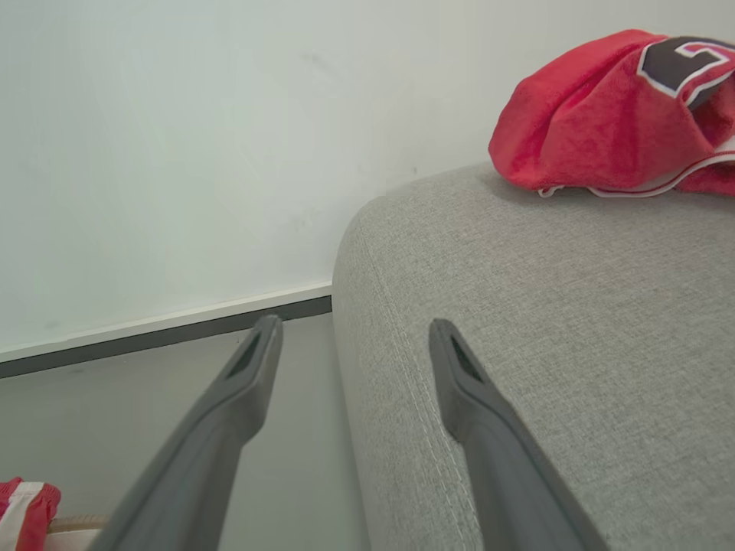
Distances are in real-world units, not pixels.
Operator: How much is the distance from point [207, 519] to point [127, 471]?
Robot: ~597 millimeters
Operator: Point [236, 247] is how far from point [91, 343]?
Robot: ~338 millimeters
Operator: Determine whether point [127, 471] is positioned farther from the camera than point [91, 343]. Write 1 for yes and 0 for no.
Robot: 0
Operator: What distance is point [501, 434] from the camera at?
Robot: ~68 millimeters
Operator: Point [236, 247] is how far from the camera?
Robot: ~628 millimeters
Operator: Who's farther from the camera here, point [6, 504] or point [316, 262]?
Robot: Point [316, 262]
